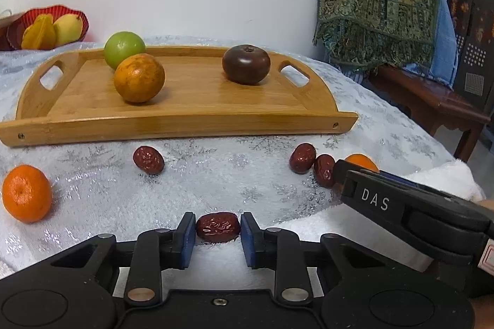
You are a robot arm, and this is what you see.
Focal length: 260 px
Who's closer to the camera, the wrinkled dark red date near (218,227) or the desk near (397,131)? the wrinkled dark red date
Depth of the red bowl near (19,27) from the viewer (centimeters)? 45.5 cm
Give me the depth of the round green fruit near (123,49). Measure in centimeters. 31.1 cm
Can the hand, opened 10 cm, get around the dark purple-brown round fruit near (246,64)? yes
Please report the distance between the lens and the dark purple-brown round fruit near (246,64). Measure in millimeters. 327 mm
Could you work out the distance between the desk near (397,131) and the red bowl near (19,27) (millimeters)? 835 mm
